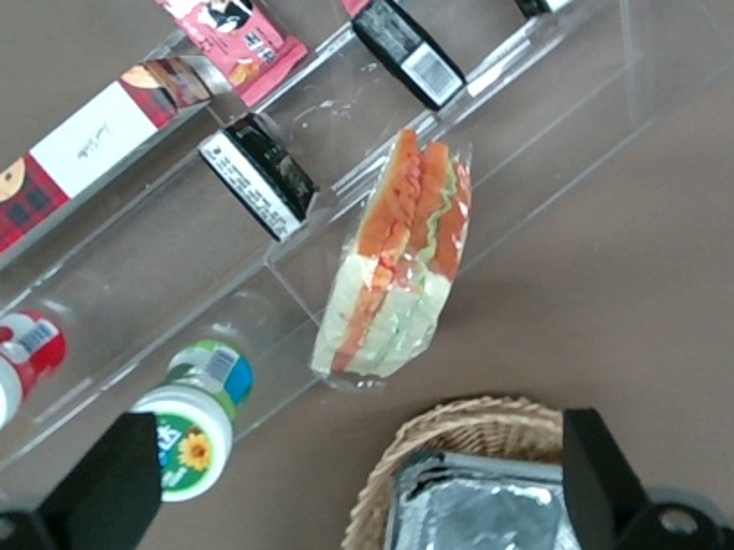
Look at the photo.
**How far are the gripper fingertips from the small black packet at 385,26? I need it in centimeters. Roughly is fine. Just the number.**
28

